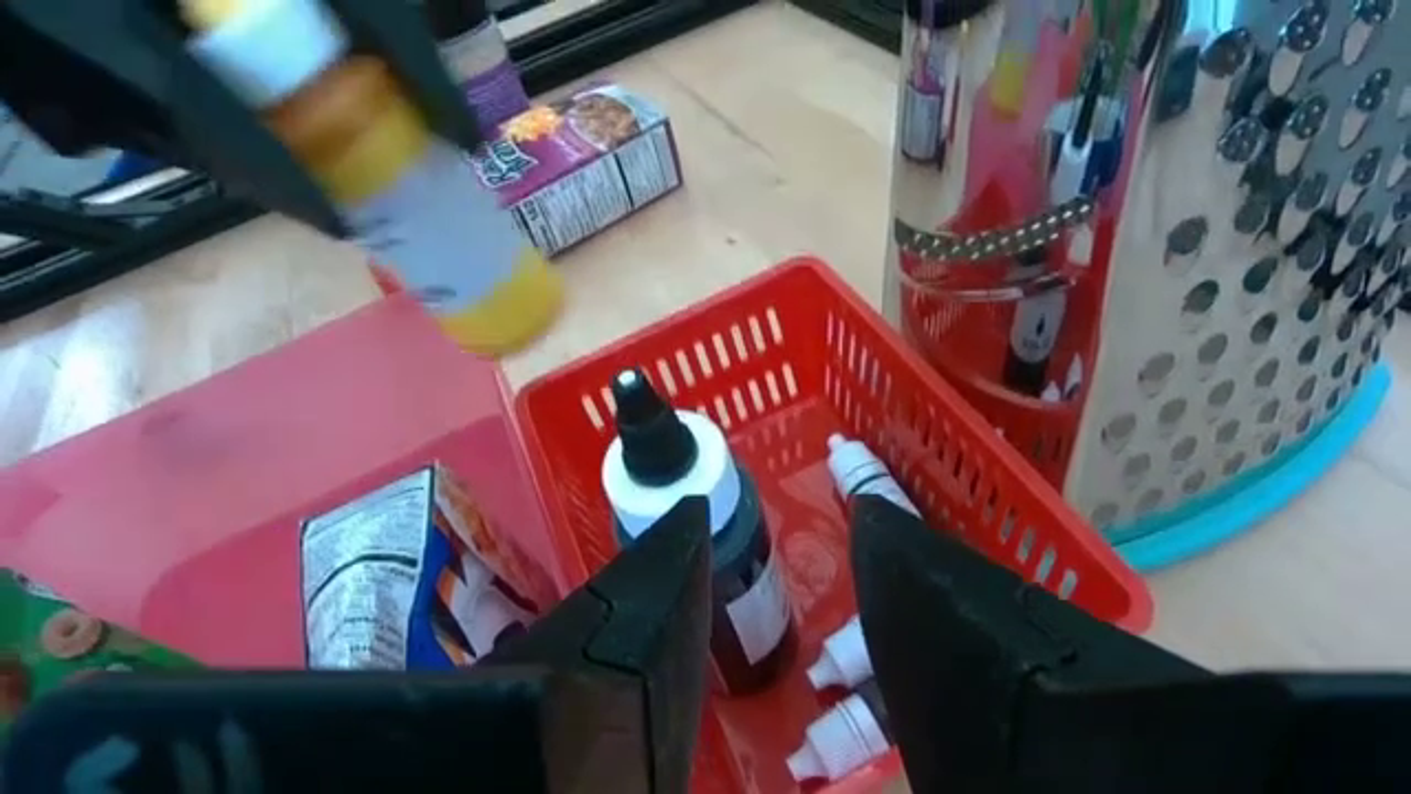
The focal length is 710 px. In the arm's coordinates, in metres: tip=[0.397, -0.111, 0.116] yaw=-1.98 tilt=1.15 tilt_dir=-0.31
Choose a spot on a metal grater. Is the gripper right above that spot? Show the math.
Metal grater: at (1251, 199)
Where the gripper would land: (837, 740)
Offset right in the image ≈ 0.092 m
Offset up in the image ≈ 0.054 m
Image right, in the arm's axes = (cos(yaw), sin(yaw)) = (cos(-1.98), sin(-1.98)) = (-0.398, -0.917)
Image up, in the arm's axes = (-sin(yaw), cos(yaw)) = (0.917, -0.398)
Move = offset right · image right + offset up · image up = 0.092 · (-0.398, -0.917) + 0.054 · (0.917, -0.398) = (0.013, -0.106) m
Target = tip + move = (0.397, -0.111) + (0.013, -0.106) = (0.410, -0.217) m
Distance to move = √(0.013² + (-0.106)²) = 0.107 m
Lined up (within 0.02 m)? 0.107 ≥ 0.02, so no
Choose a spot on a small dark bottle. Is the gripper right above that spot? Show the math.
Small dark bottle: at (669, 462)
Where the gripper would land: (837, 740)
Offset right in the image ≈ -0.020 m
Offset up in the image ≈ 0.021 m
Image right, in the arm's axes = (cos(yaw), sin(yaw)) = (cos(-1.98), sin(-1.98)) = (-0.398, -0.917)
Image up, in the arm's axes = (-sin(yaw), cos(yaw)) = (0.917, -0.398)
Move = offset right · image right + offset up · image up = -0.020 · (-0.398, -0.917) + 0.021 · (0.917, -0.398) = (0.027, 0.010) m
Target = tip + move = (0.397, -0.111) + (0.027, 0.010) = (0.424, -0.101) m
Distance to move = √(0.027² + 0.010²) = 0.029 m
Lined up (within 0.02 m)? 0.029 ≥ 0.02, so no
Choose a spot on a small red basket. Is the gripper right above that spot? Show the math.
Small red basket: at (781, 360)
Where the gripper would land: (837, 740)
Offset right in the image ≈ -0.003 m
Offset up in the image ≈ 0.124 m
Image right, in the arm's axes = (cos(yaw), sin(yaw)) = (cos(-1.98), sin(-1.98)) = (-0.398, -0.917)
Image up, in the arm's axes = (-sin(yaw), cos(yaw)) = (0.917, -0.398)
Move = offset right · image right + offset up · image up = -0.003 · (-0.398, -0.917) + 0.124 · (0.917, -0.398) = (0.115, -0.047) m
Target = tip + move = (0.397, -0.111) + (0.115, -0.047) = (0.512, -0.158) m
Distance to move = √(0.115² + (-0.047)²) = 0.124 m
Lined up (within 0.02 m)? 0.124 ≥ 0.02, so no
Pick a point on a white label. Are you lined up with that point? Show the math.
White label: at (433, 228)
Where the gripper would land: (837, 740)
Offset right in the image ≈ -0.072 m
Offset up in the image ≈ 0.081 m
Image right, in the arm's axes = (cos(yaw), sin(yaw)) = (cos(-1.98), sin(-1.98)) = (-0.398, -0.917)
Image up, in the arm's axes = (-sin(yaw), cos(yaw)) = (0.917, -0.398)
Move = offset right · image right + offset up · image up = -0.072 · (-0.398, -0.917) + 0.081 · (0.917, -0.398) = (0.103, 0.034) m
Target = tip + move = (0.397, -0.111) + (0.103, 0.034) = (0.500, -0.077) m
Distance to move = √(0.103² + 0.034²) = 0.108 m
Lined up (within 0.02 m)? 0.108 ≥ 0.02, so no
